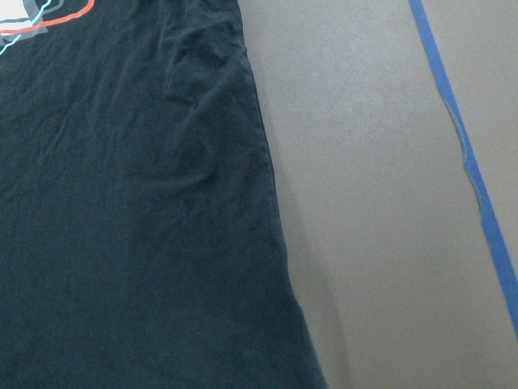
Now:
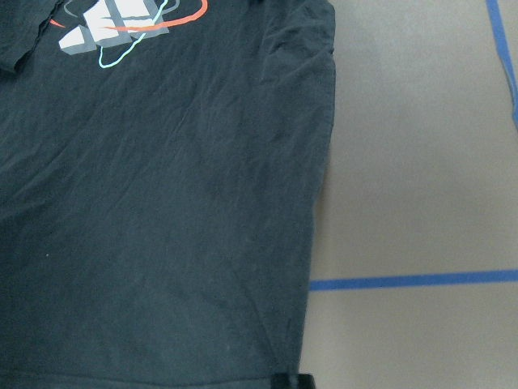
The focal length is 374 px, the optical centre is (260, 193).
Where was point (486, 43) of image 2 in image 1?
[422, 80]
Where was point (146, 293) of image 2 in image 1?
out of view
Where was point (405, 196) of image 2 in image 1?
[329, 281]
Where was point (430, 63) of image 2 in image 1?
[356, 105]
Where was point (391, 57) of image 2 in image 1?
[308, 98]
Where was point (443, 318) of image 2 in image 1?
out of view
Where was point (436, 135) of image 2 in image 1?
[368, 195]
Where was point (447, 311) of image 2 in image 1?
out of view
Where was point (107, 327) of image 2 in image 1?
out of view
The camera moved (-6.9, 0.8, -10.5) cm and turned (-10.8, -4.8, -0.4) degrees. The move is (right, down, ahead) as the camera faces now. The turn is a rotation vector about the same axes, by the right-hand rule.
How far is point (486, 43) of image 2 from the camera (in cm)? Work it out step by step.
Same point in image 1: (422, 80)
Lens distortion: small
With the camera's turn undone = (422, 80) rotated by (10.8, 4.8, 0.4) degrees = (477, -8)
Parallax in y = -8 - 43 = -51 px
Pixels from centre = -8 - 193 = -201 px
Depth = (focal length * move down - pixels from centre * move ahead) / parallax = (374 * 0.8 - (-201) * (-10.5)) / (-51) = (299.2 - 2110.5) / (-51) = -1811.3 / (-51) = 35.5 cm
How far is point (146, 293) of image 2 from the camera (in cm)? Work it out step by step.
Same point in image 1: out of view, so can't triangulate
Depth by eye ~ 34.4 cm
